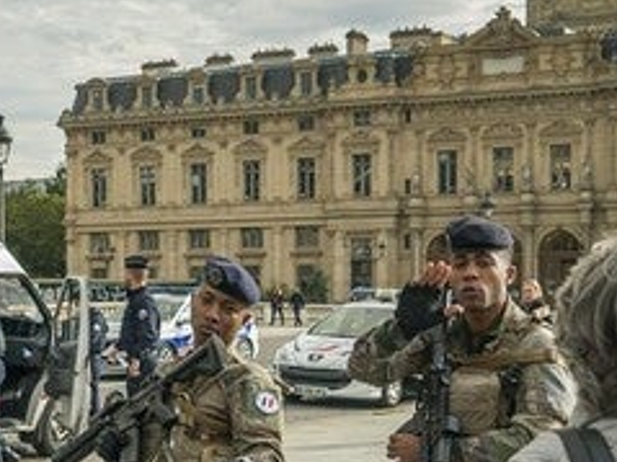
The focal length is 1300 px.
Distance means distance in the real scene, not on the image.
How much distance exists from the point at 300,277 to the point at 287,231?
2877mm

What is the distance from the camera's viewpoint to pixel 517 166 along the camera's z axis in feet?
238

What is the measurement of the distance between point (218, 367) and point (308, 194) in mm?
72066

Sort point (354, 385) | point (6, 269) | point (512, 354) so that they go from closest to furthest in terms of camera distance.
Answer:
point (512, 354) < point (6, 269) < point (354, 385)

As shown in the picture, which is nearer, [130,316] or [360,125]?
[130,316]

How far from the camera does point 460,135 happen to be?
7370cm

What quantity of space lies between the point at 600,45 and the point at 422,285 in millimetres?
66890

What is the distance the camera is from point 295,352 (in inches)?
796

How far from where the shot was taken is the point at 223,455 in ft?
16.8

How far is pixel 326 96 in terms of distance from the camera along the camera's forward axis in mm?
76765

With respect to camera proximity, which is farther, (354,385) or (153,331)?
(354,385)

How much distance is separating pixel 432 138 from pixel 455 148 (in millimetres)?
1464

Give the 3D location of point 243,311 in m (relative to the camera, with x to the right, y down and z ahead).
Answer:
(-0.27, 0.34, 5.52)

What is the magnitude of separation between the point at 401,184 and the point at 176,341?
5324cm

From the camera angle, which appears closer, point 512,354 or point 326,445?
point 512,354

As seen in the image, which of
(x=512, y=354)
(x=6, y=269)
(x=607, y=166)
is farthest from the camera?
(x=607, y=166)

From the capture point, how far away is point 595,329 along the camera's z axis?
2.94 meters

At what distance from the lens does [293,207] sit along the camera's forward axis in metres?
77.4

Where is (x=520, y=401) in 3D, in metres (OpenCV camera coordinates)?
(0.74, 0.60, 4.77)

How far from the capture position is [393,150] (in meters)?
74.6

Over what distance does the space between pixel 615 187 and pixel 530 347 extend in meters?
66.5

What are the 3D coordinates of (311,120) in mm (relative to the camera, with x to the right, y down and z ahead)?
(107, -6506, 77153)

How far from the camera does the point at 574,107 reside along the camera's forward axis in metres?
70.9
